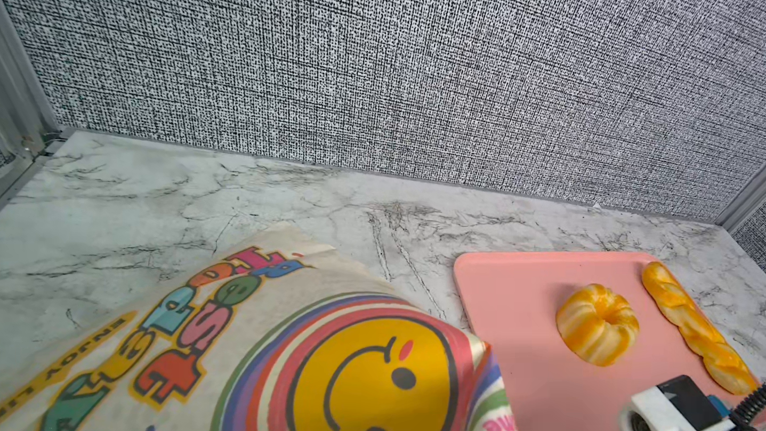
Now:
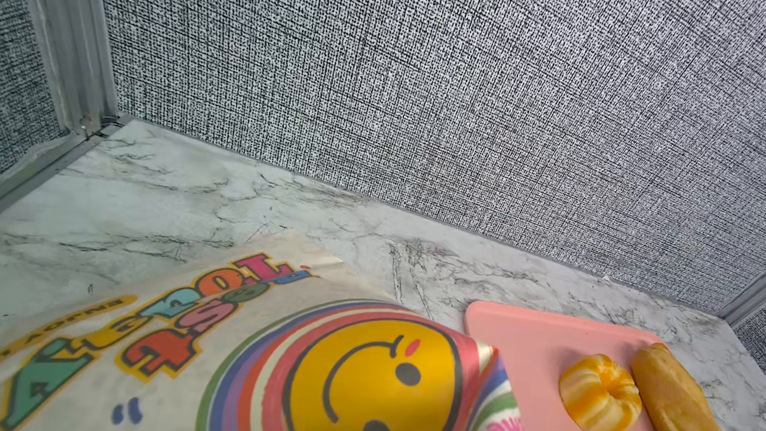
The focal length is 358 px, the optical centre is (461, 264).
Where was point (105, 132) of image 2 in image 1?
[49, 150]
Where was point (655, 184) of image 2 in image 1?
[635, 97]
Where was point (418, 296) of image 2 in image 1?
[404, 259]
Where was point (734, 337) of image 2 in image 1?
[732, 241]
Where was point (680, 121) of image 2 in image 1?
[654, 22]
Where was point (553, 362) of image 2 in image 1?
[549, 300]
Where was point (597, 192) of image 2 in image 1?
[575, 117]
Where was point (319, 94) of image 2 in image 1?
[262, 66]
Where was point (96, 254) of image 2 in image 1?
[66, 278]
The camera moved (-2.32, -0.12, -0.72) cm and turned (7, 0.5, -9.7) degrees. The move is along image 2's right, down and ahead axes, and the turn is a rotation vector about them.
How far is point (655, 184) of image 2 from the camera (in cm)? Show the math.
Match in image 1: (635, 97)
Lens distortion: small, but non-square pixels can throw off triangulation
Depth ≈ 62.2 cm
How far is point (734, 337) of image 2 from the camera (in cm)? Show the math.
Match in image 1: (732, 241)
Lens distortion: small
Corrected for the turn = (732, 241) rotated by (-7, -0.5, 9.7) degrees = (725, 330)
Parallax in x = 725 - 734 = -9 px, too small to triangulate
Depth ≈ 75.9 cm
